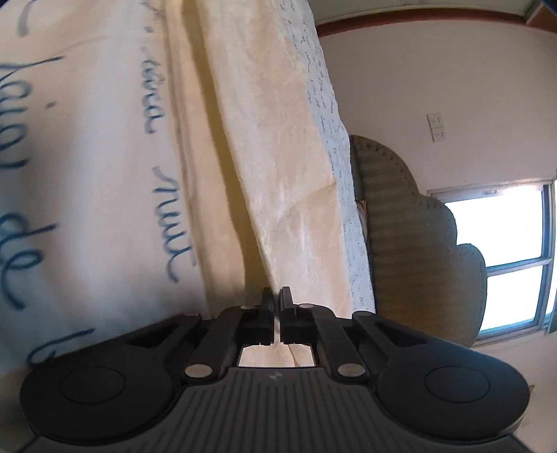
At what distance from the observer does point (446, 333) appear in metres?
1.35

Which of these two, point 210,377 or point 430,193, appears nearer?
point 210,377

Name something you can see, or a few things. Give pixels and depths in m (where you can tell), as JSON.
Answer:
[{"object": "bedspread", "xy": [87, 174]}, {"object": "pants", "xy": [279, 139]}, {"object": "headboard", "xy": [400, 227], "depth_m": 1.386}]

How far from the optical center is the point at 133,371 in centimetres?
5.2

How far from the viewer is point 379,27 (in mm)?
1176

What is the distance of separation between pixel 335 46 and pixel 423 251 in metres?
1.39

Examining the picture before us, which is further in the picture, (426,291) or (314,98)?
(426,291)

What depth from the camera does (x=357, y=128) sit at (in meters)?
1.40

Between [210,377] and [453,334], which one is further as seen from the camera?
[453,334]

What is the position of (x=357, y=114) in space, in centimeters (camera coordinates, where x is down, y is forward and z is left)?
(-71.7, 138.2, -47.4)

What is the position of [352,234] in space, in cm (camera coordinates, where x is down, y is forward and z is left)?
(0.0, 56.7, -16.7)

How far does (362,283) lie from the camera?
0.63 meters

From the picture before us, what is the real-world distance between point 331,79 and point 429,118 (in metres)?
0.64

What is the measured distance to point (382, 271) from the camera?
4.817 ft

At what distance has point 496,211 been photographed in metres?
1.23

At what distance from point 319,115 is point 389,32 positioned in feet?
4.72

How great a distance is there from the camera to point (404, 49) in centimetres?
116.7

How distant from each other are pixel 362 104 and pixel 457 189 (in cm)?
76.9
